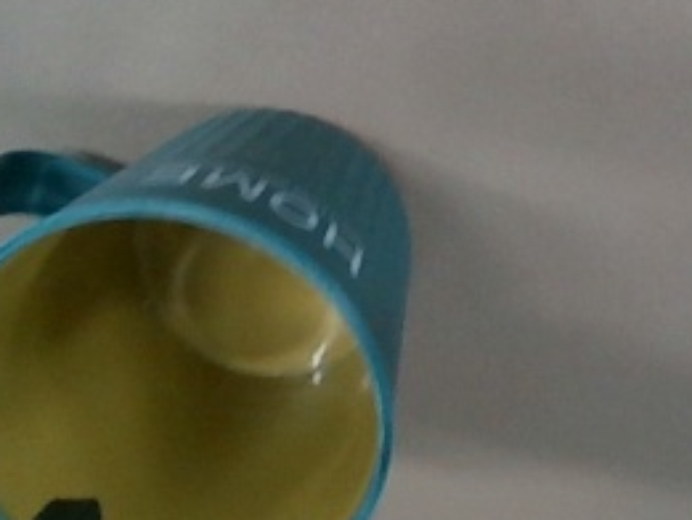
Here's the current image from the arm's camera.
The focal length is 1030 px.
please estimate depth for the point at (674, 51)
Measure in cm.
Roughly 24.2 cm.

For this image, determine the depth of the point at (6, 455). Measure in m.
Roughly 0.204 m.

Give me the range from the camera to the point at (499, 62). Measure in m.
Roughly 0.249 m.

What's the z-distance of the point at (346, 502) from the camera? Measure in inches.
Roughly 8.3 in.

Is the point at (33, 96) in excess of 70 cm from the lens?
Nope.

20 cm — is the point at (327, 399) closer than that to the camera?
Nope.

